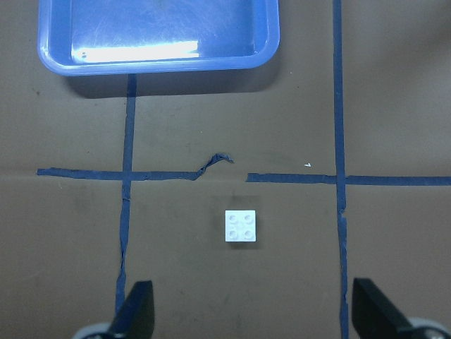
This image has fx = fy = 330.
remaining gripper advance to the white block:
17.7 cm
